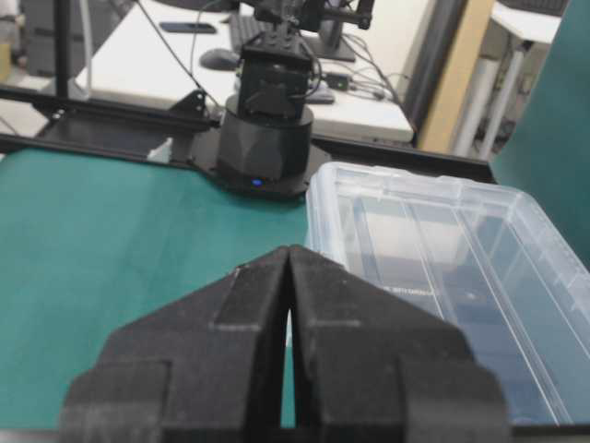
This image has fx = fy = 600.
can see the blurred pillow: no
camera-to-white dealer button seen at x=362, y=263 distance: not found
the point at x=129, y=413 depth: 7.1 cm
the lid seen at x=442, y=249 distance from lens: 52.4 cm
